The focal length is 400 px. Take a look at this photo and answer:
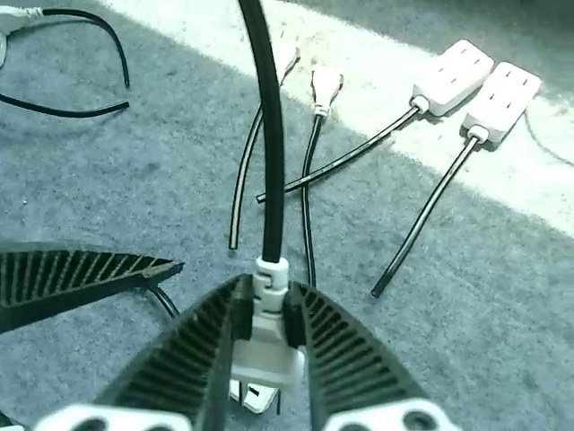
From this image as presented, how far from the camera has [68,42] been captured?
0.34 m

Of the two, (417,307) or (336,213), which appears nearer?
(417,307)

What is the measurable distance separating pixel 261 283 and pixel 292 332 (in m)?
0.02

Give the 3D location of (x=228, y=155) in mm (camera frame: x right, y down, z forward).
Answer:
(-48, -43, 287)

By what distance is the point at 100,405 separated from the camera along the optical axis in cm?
7.3

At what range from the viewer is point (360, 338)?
3.87 inches

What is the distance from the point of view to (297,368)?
0.12 m

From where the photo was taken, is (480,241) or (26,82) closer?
(480,241)

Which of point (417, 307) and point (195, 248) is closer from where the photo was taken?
point (417, 307)

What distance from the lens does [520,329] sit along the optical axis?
0.754 ft

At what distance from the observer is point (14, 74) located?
33.2 centimetres

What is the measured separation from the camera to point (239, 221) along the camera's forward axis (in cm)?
26.8

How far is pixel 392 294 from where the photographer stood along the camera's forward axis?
24.3 cm

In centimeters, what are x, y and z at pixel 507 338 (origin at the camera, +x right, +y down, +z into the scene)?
(11.9, 6.9, 22.9)

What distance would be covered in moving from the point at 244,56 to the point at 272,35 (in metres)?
0.03

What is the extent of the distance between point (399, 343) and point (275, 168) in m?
0.17

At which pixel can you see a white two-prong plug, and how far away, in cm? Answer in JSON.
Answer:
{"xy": [265, 348], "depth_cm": 11.7}

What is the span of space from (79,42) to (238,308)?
0.33 metres
